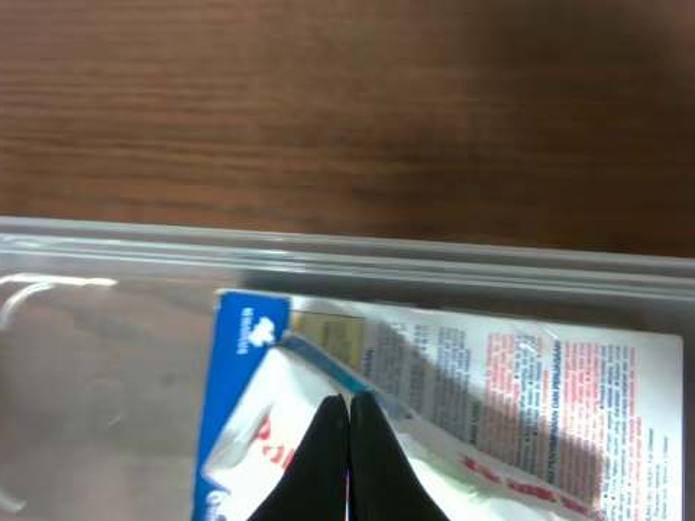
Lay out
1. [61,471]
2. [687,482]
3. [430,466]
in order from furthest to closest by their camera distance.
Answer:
1. [61,471]
2. [687,482]
3. [430,466]

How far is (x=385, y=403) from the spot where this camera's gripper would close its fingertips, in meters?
0.07

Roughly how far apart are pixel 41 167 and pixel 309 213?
0.13 metres

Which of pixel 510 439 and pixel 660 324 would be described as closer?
pixel 510 439

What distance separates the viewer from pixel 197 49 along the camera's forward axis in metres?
0.23

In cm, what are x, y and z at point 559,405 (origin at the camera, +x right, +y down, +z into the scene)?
(7.4, 5.1, 16.4)

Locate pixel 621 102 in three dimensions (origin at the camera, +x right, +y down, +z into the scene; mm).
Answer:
(121, -70, 205)

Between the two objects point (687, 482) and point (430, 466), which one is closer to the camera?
point (430, 466)

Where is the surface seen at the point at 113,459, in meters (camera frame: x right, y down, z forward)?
(-0.104, 0.089, 0.208)

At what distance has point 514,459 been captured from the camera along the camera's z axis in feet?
0.54

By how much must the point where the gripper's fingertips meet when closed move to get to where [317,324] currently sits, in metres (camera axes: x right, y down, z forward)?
(-0.011, -0.010, 0.082)

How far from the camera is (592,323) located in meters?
0.20

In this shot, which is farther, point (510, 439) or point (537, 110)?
point (537, 110)

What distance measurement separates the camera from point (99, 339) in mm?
214

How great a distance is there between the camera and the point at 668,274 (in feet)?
0.64

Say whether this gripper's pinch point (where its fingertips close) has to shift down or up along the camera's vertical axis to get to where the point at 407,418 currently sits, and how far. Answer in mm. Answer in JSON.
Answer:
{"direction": "down", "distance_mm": 21}

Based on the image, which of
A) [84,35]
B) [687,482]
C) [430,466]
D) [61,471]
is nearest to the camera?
[430,466]

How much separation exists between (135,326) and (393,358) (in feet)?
0.40

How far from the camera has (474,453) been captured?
0.528 feet

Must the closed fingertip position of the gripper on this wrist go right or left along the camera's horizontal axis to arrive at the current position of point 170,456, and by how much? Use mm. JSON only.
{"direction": "left", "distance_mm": 78}

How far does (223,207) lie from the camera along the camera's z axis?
0.22m

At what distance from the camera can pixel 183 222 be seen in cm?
21.7

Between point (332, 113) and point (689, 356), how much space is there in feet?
0.60

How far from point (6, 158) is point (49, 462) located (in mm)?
146

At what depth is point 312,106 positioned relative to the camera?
217 mm

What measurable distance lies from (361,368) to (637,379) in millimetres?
97

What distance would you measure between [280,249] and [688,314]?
0.17 metres
